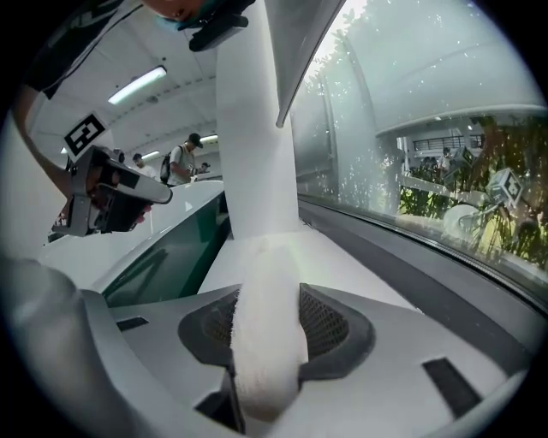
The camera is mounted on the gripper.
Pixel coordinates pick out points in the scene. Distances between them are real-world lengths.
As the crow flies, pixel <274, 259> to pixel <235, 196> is 8.1 inches.
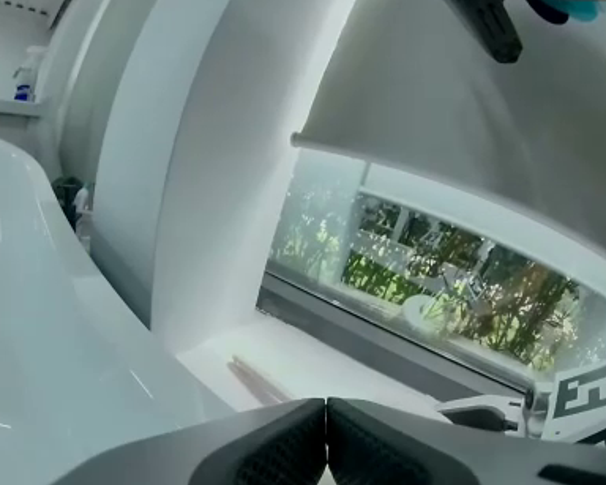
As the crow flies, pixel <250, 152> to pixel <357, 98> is 6.8 inches.
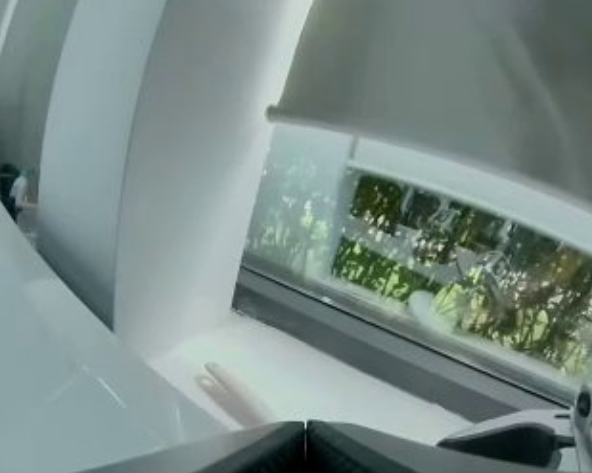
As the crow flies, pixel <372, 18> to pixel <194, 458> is 17.4 inches.
